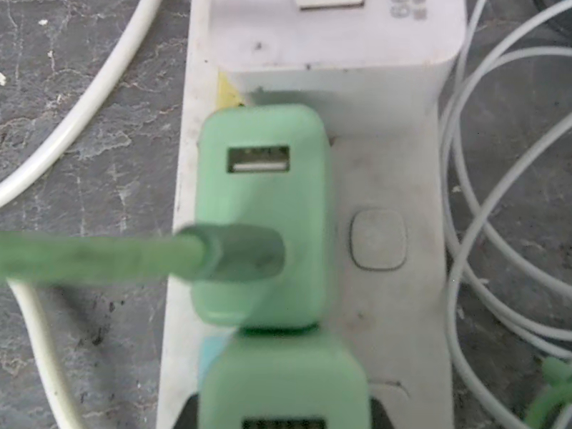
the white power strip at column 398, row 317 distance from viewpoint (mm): 128
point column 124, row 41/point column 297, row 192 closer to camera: point column 297, row 192
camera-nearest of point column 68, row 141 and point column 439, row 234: point column 439, row 234
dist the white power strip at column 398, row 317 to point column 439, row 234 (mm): 23
